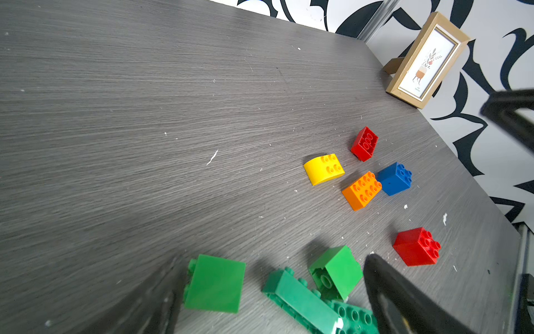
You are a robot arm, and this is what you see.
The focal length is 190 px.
The green bricks at (x=215, y=283) — how much sideways and how much up or down to line up?
a. 4.2 cm right, 5.0 cm down
b. 4.2 cm left, 5.0 cm down
c. 4.2 cm right, 5.0 cm up
d. 4.2 cm left, 5.0 cm up
b
By how much should the gripper move forward to bring its tips level with the green bricks at (x=215, y=283)?
a. 4.5 cm
b. 2.3 cm
b
